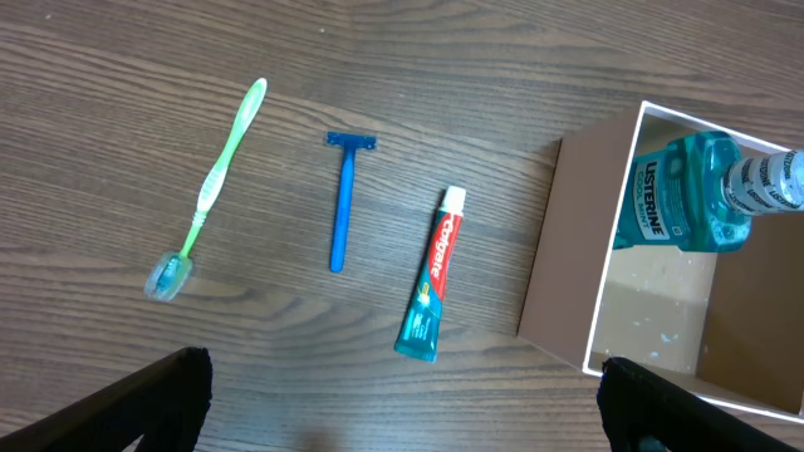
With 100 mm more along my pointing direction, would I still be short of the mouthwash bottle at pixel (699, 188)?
Yep
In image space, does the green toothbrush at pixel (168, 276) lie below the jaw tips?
Nope
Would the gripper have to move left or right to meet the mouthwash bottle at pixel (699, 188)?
Right
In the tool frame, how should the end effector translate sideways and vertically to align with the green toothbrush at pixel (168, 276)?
172 mm to the left and 92 mm down
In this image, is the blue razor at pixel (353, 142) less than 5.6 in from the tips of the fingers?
Nope
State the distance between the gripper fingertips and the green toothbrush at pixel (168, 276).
266 mm
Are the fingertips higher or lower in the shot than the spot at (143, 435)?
Higher
